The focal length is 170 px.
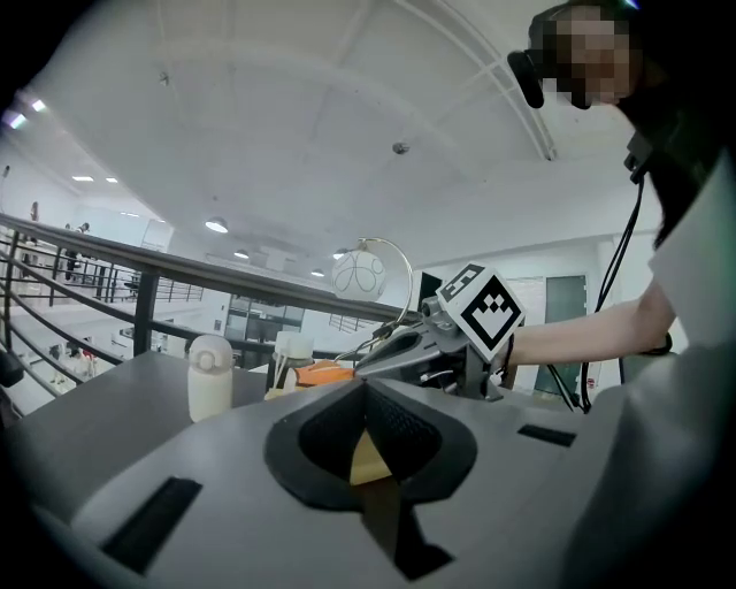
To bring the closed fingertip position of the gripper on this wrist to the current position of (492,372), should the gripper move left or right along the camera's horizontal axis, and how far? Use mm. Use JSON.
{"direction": "right", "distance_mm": 121}

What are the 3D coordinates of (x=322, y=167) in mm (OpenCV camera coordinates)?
(-825, -2428, 2805)

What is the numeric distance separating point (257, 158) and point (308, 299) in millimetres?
3796

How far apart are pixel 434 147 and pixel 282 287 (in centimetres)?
307.4

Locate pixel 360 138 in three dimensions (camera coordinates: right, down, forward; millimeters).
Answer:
(-89, -2475, 2189)

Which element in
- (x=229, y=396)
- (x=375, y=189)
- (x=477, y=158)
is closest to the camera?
(x=229, y=396)

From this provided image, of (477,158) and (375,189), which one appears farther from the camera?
(375,189)

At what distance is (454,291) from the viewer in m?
0.171

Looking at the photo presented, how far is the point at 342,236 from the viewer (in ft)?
16.164

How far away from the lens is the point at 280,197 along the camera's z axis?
3587 millimetres

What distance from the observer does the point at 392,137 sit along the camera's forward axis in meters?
2.100

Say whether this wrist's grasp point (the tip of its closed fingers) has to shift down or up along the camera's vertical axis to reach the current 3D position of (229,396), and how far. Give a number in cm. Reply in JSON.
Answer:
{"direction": "down", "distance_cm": 10.2}

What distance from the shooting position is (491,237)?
2.411m

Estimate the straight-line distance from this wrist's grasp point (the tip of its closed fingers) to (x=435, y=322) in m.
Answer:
0.104

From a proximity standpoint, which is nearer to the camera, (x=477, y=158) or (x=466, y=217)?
(x=477, y=158)

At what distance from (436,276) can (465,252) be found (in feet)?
6.046

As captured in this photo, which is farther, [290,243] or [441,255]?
[290,243]

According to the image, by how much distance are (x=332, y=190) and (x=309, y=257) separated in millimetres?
2754

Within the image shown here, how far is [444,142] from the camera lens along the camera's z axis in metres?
1.972

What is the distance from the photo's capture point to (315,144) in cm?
233.0

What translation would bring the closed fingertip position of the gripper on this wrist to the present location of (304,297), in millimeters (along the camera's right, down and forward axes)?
(-215, -47, 451)

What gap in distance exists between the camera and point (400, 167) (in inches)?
103.24

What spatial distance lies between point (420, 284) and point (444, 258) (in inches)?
48.16

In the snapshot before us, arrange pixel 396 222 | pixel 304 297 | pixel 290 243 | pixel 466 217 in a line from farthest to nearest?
1. pixel 290 243
2. pixel 396 222
3. pixel 466 217
4. pixel 304 297

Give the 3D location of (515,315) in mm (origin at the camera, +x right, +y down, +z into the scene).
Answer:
(143, 20, 136)

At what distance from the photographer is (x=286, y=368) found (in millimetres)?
249

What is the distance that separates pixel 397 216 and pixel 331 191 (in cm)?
160.6
